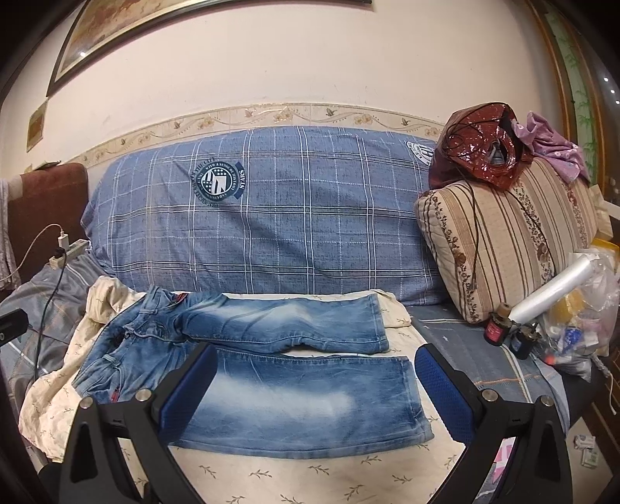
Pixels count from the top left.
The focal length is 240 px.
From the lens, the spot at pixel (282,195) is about 57 cm away.
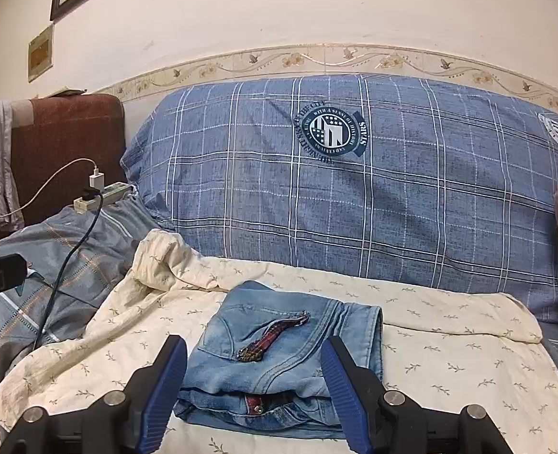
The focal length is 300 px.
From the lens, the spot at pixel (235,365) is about 28 cm away.
